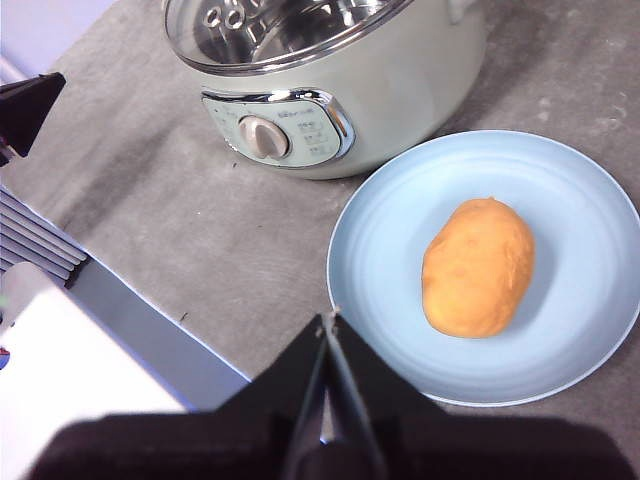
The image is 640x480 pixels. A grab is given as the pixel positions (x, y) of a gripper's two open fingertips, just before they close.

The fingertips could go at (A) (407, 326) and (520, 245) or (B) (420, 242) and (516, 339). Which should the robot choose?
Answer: B

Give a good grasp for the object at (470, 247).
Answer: [[422, 244], [541, 306]]

